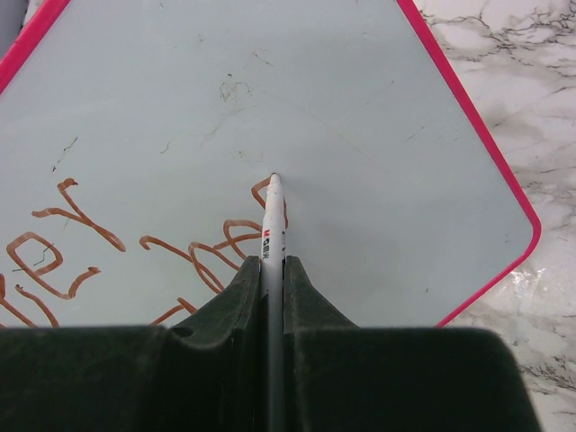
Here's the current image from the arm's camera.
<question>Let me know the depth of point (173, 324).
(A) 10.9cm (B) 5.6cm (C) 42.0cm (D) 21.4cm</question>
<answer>D</answer>
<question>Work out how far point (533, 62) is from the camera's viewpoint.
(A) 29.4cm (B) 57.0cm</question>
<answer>A</answer>
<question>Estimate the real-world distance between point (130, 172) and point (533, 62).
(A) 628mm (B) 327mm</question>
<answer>B</answer>
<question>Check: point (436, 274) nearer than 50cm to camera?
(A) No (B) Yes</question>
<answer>B</answer>
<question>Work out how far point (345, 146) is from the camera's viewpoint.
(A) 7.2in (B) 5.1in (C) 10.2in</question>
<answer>A</answer>
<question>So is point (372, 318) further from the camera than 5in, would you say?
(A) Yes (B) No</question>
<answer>A</answer>
